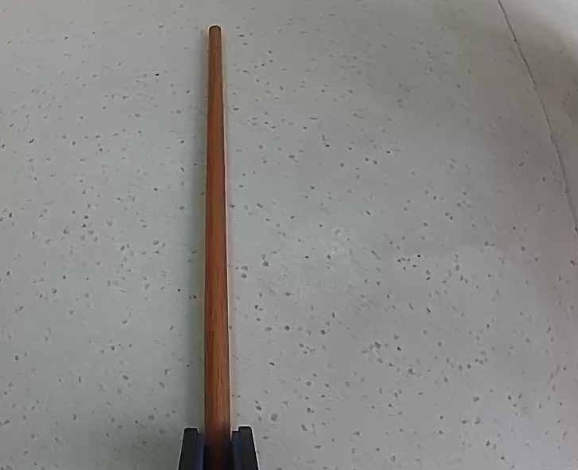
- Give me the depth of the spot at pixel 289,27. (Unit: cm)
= 19.3
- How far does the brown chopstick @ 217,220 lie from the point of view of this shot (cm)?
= 14.9
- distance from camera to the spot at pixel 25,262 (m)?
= 0.140
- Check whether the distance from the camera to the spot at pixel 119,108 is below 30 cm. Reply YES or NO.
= YES
